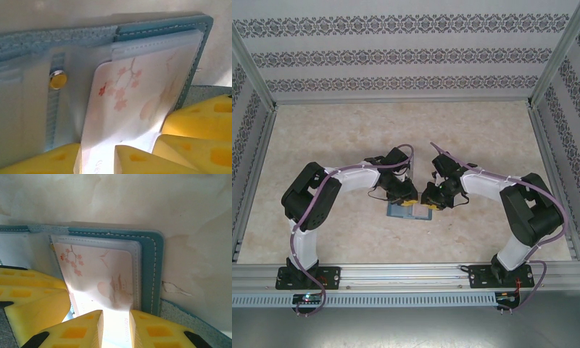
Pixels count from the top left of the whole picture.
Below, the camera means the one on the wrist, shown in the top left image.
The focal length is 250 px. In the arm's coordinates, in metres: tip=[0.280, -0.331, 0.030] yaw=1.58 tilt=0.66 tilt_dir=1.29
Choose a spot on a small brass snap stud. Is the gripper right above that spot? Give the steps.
Small brass snap stud: at (59, 78)
Going straight down, the gripper lands at: (90, 147)
Offset right in the image: about -0.008 m
Offset up in the image: about 0.035 m
Image right, in the arm's axes = (cos(yaw), sin(yaw)) = (cos(1.58), sin(1.58)) = (-0.009, 1.000)
Image up, in the arm's axes = (-sin(yaw), cos(yaw)) = (-1.000, -0.009)
Move = offset right * image right + offset up * image up = -0.008 * (-0.009, 1.000) + 0.035 * (-1.000, -0.009) = (-0.035, -0.008) m
Target = tip + move = (0.280, -0.331) + (-0.035, -0.008) = (0.245, -0.339) m
Distance to move = sqrt((-0.035)^2 + (-0.008)^2) = 0.036 m
Lined up (within 0.02 m)? 0.036 >= 0.02, so no
